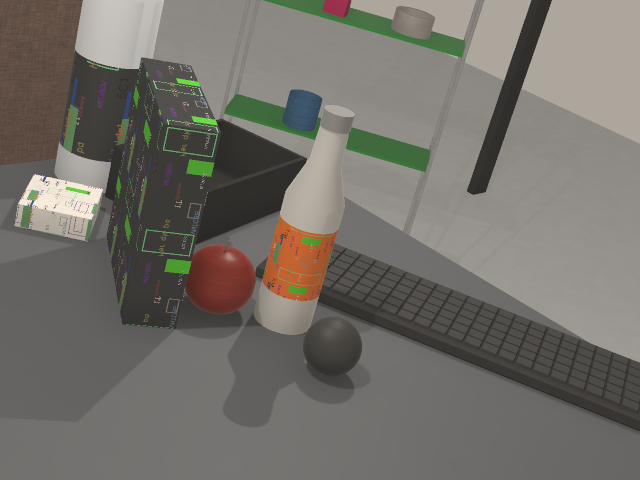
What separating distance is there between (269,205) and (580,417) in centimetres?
46.3

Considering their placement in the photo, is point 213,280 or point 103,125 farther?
point 103,125

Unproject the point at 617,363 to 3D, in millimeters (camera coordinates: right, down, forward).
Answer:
(324, 135, 1196)

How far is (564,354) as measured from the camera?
118.3 centimetres

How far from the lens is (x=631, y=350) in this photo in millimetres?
3439

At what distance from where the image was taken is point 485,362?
114.0 centimetres

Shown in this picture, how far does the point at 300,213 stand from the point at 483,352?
0.256 metres

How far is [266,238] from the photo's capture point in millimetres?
1296

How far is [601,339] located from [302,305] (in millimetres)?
2541

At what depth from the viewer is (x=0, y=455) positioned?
82.9cm

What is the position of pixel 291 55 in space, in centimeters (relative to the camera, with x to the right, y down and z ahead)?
(-14.3, -92.7, 551.5)

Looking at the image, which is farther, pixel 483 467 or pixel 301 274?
pixel 301 274

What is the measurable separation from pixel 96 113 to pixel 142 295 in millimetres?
304

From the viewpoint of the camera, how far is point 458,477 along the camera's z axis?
956mm

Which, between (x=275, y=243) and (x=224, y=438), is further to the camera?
(x=275, y=243)

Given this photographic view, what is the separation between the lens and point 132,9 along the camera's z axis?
3.940ft

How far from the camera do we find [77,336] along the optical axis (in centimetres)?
100.3
